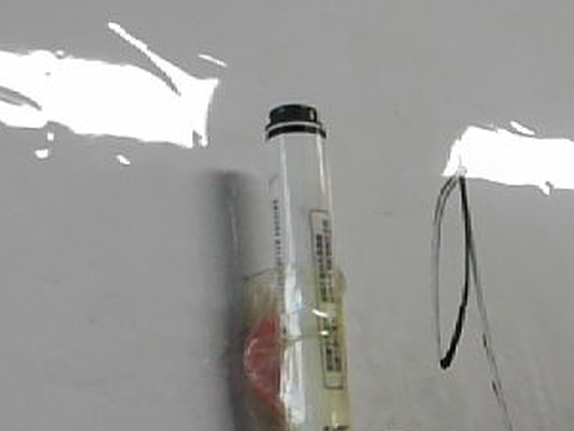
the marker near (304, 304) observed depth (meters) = 0.22
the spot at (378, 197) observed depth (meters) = 0.30
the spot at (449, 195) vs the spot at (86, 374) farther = spot at (449, 195)
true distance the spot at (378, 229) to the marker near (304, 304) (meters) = 0.08
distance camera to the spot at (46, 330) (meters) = 0.22
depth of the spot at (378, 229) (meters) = 0.29
